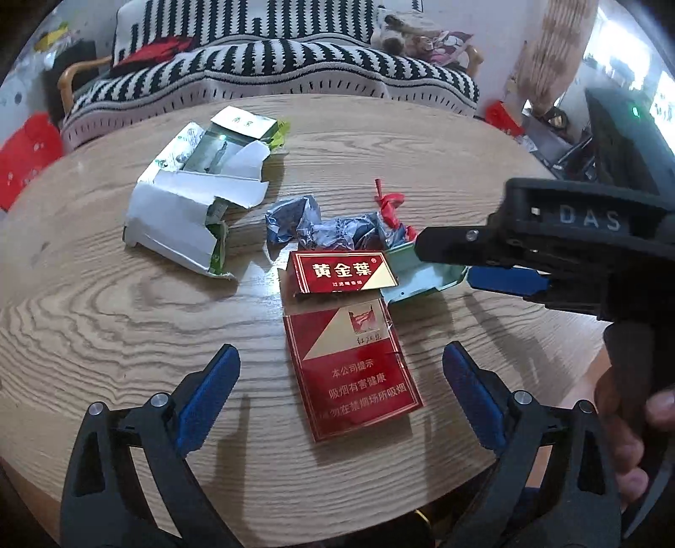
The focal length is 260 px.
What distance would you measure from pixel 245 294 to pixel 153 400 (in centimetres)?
10.0

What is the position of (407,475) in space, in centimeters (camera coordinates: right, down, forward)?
(3.8, 11.3, 10.8)

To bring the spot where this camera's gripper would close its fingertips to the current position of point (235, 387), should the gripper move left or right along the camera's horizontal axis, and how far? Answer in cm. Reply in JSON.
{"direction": "left", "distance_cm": 5.7}

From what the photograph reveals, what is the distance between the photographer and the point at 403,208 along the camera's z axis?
227 millimetres

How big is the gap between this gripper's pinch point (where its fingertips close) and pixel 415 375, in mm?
55

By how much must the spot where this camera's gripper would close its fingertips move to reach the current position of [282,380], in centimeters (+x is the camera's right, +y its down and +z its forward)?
(-3.1, 2.4, 0.2)

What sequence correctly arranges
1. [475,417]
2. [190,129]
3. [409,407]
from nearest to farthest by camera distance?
[475,417] → [409,407] → [190,129]

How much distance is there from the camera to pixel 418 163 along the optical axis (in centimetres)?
28.2

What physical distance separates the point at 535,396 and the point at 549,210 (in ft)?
0.530

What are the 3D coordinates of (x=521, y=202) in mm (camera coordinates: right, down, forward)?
(59, -23, 66)

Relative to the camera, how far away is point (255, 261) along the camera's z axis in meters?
0.173

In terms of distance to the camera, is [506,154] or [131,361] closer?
[131,361]

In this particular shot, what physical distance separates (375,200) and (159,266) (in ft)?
0.622

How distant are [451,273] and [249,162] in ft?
0.505

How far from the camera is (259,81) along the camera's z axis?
59.3 cm

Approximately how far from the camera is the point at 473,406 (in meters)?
0.078

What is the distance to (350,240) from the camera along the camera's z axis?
15.2cm

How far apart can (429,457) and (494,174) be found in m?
0.369

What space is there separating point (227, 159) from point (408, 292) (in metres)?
0.165

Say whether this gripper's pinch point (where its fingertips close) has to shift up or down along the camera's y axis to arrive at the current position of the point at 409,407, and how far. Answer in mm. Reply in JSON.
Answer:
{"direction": "down", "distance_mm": 31}

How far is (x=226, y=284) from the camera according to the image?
0.160m

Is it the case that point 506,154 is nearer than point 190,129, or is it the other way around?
point 190,129

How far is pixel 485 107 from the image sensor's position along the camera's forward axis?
156.0 cm

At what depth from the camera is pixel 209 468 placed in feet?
0.315

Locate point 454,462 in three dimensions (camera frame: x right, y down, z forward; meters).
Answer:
(0.070, 0.113, 0.113)

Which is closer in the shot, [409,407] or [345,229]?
[409,407]

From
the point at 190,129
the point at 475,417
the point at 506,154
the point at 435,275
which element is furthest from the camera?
the point at 506,154
